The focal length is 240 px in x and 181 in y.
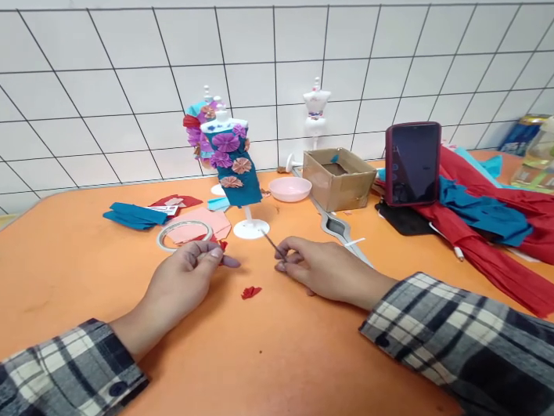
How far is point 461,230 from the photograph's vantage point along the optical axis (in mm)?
347

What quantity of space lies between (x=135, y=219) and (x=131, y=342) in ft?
0.925

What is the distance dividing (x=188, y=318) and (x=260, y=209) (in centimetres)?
26.7

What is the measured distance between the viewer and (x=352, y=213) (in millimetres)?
465

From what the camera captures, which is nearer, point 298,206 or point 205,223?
point 205,223

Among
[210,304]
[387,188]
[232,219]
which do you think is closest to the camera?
[210,304]

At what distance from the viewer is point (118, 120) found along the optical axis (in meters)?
0.493

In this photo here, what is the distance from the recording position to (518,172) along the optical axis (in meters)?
0.515

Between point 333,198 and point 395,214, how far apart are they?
0.117 m

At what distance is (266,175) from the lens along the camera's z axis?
2.037ft

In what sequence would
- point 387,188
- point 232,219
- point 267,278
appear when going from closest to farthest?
1. point 267,278
2. point 387,188
3. point 232,219

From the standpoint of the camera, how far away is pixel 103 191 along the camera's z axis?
0.570 m

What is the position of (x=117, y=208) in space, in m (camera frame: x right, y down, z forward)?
(-0.286, 0.002, 0.427)

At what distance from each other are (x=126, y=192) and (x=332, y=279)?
1.757 ft

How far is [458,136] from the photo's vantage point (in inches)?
31.04

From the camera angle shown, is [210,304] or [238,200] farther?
[238,200]

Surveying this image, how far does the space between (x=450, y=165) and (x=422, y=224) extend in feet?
0.584

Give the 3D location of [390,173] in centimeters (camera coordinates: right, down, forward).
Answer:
(18.0, -7.2, 39.3)

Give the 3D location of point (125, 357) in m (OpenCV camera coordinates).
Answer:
(-0.125, 0.163, 0.199)

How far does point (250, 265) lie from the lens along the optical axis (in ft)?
1.170

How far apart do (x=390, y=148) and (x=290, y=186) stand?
0.677ft

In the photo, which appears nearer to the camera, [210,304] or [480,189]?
[210,304]

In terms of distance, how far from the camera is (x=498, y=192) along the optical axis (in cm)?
41.0
